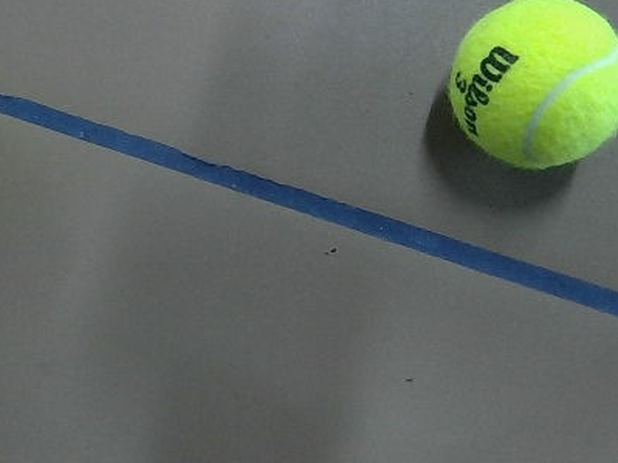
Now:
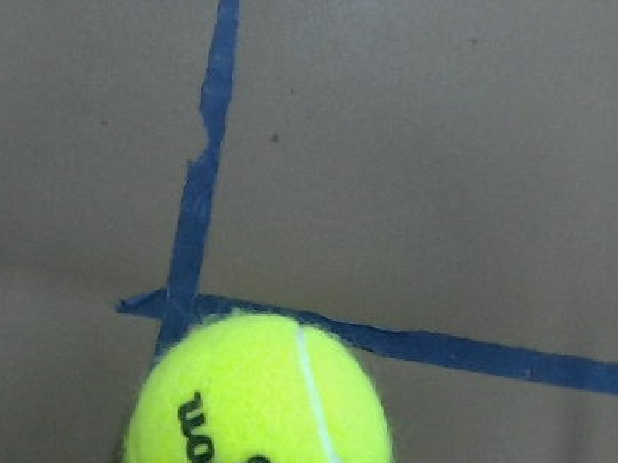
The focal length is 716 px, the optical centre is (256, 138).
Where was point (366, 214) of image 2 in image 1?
[0, 20]
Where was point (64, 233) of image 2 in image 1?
out of view
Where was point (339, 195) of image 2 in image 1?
out of view
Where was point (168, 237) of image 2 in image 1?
out of view
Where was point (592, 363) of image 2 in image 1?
[124, 135]
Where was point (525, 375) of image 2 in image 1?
[78, 136]
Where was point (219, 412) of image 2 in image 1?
out of view
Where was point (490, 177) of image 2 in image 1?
[83, 7]
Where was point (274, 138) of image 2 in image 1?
out of view
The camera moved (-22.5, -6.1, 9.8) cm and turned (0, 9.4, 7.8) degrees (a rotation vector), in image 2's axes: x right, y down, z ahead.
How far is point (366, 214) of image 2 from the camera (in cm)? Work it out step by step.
In image 1: (0, 20)
Lens distortion: small
Corrected for the turn = (0, 20) rotated by (0, -9.4, -7.8) degrees = (-157, 58)
Disparity in x = -157 - 366 = -523 px
Pixels from centre = -157 - 256 = -413 px
Depth = (focal length × move right - pixels from centre × move ahead) / disparity = (716 × (-22.5) - (-413) × 9.8) / (-523) = (-16110 - (-4047.4)) / (-523) = -12062.6 / (-523) = 23.1 cm
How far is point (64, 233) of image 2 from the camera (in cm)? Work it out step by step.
In image 1: out of view, so can't triangulate
Estimated depth ≈ 22.6 cm
